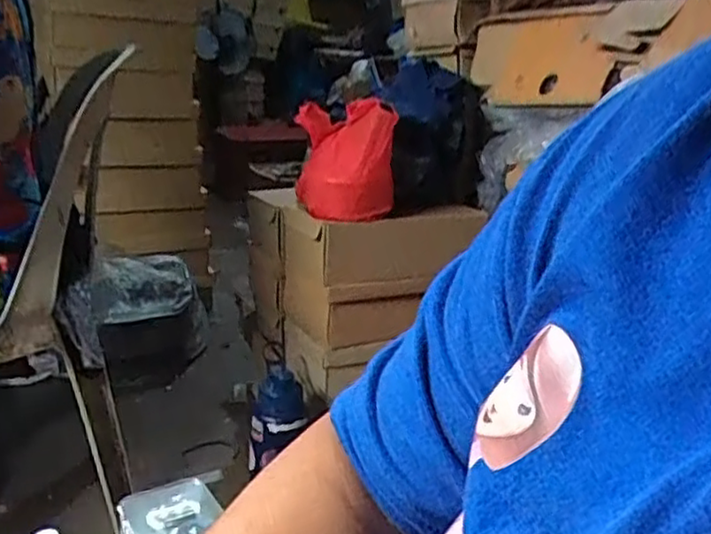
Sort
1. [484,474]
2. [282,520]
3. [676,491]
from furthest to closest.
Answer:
[282,520], [484,474], [676,491]

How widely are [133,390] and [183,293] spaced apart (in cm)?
29.3

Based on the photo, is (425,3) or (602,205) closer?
(602,205)

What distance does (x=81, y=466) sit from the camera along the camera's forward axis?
1356 mm

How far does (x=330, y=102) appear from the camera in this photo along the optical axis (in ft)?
8.681

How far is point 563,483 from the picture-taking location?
189 millimetres

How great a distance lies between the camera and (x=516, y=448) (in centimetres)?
20.1

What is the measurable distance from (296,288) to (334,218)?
170mm

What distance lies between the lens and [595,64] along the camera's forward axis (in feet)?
3.096

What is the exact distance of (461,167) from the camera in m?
1.250

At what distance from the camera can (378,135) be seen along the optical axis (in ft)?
3.486

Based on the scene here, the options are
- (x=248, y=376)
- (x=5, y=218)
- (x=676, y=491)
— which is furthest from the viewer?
(x=248, y=376)

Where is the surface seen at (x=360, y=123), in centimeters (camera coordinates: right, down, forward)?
(0.7, -22.2, 108.5)

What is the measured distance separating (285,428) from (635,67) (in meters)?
0.690

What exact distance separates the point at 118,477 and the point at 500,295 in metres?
1.006

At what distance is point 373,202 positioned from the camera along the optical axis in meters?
1.103

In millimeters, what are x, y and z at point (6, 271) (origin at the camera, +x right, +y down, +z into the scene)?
(-447, 6, 902)

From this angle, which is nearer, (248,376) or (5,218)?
(5,218)

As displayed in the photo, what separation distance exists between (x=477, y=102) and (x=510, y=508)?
1.101 metres

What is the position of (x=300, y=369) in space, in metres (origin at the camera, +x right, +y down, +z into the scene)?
(-0.093, 0.173, 1.183)

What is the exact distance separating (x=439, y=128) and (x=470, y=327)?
955 mm

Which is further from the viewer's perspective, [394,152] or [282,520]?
[394,152]

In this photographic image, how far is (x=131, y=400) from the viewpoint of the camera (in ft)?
4.834
